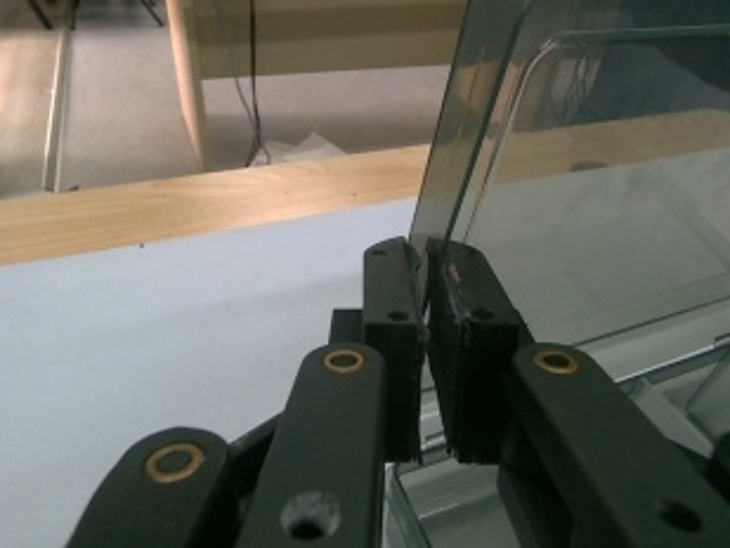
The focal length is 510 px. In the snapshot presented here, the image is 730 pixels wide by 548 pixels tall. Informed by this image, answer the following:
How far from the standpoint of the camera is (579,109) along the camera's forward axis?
0.106m

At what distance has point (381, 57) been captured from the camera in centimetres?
149.5

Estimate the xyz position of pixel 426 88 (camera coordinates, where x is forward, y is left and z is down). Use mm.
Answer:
(2314, -278, -837)

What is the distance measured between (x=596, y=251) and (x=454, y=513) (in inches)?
4.05

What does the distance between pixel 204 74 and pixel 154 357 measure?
1357 mm

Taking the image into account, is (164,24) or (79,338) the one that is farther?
(164,24)

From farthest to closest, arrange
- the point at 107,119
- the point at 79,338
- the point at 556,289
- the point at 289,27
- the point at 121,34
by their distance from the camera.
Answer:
the point at 121,34
the point at 107,119
the point at 289,27
the point at 79,338
the point at 556,289

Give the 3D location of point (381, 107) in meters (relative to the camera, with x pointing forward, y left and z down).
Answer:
(2.129, -0.069, -0.691)

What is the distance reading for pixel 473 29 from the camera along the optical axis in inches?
3.57

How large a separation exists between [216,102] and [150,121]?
26.2 centimetres

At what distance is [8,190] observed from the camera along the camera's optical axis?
155.5 cm

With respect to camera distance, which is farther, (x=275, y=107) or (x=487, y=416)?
(x=275, y=107)

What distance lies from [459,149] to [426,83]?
2.414m

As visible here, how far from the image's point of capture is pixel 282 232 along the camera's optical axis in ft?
0.977

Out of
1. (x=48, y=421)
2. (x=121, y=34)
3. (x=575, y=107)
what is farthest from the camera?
(x=121, y=34)

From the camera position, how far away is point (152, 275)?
264 millimetres

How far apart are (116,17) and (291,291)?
10.878 ft

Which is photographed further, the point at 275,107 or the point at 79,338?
the point at 275,107

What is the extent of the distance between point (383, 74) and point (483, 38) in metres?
2.492

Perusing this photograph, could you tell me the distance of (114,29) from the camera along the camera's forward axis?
273.9 centimetres

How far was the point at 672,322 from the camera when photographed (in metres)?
0.205

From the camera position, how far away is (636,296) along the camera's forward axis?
19.2 centimetres

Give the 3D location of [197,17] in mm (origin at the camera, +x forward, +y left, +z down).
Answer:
(1300, 426, -652)
